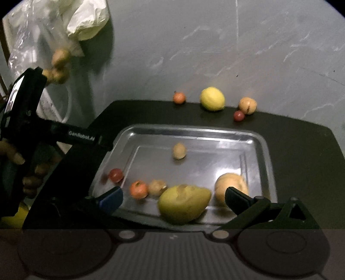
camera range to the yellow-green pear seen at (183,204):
0.184 m.
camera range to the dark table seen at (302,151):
0.260 m.
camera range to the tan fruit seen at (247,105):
0.329 m.
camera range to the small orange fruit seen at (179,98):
0.404 m.
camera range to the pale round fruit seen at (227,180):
0.201 m.
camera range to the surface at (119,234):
0.057 m.
